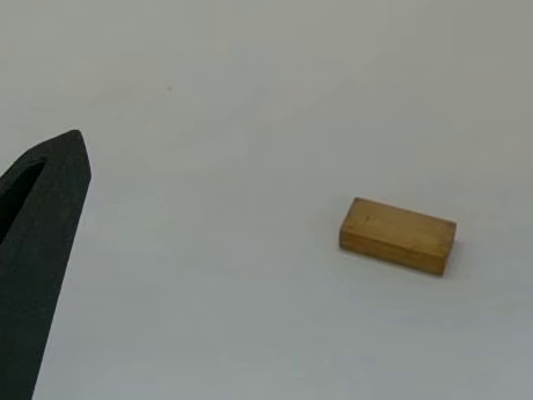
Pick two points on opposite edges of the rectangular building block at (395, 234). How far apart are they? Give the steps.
Real size ≈ 5.5 cm
Opposite edges: (344, 221), (451, 250)
Size in the image = √((451 − 344)² + (250 − 221)²) = 111 px
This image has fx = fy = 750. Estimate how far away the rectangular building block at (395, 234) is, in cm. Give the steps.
Distance from the camera = focal length × real size ÷ size in the image = 750 × 5.5 ÷ 111 = 37.2 cm
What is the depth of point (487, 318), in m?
0.353
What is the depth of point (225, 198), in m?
0.419
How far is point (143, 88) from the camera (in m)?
0.502
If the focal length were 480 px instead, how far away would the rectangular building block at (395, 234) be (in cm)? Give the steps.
Distance from the camera = focal length × real size ÷ size in the image = 480 × 5.5 ÷ 111 = 23.8 cm
